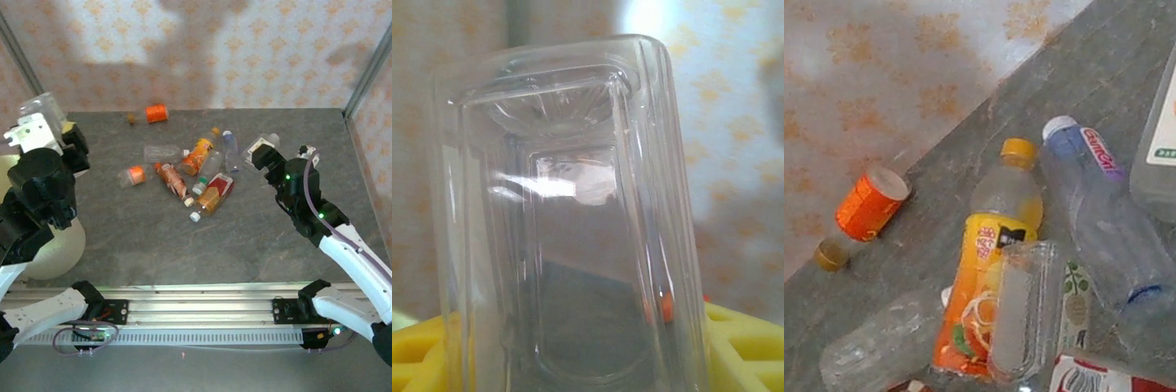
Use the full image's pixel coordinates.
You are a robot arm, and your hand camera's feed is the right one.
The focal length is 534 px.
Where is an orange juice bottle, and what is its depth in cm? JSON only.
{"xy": [982, 282], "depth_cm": 41.5}
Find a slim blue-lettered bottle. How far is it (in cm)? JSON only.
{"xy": [1098, 200], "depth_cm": 37.3}
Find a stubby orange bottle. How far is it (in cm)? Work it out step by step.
Pixel: (870, 205)
Edges: (840, 206), (876, 233)
Span in the image = √((876 - 840)² + (233 - 206)²) = 45 px
Actual span ≈ 5.3 cm
Distance = focal length · actual span / span in the image = 534 · 5.3 / 45 = 62.9 cm
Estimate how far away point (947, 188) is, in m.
0.603
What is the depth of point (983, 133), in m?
0.598
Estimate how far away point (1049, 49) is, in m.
0.574
